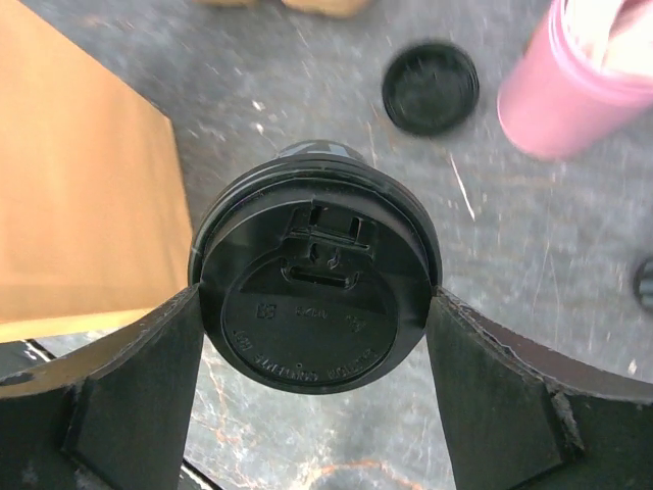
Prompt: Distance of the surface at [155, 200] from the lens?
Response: 39.9 cm

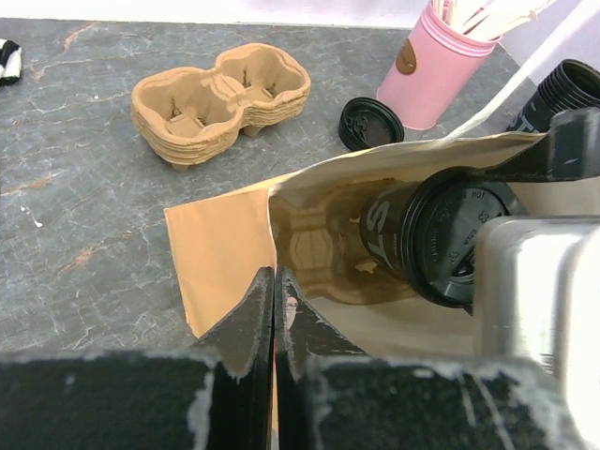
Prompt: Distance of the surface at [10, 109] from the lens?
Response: 44.1 cm

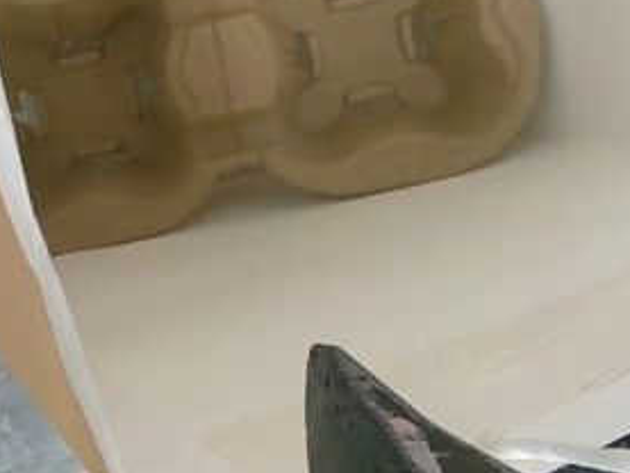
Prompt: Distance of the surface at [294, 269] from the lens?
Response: 29.7 cm

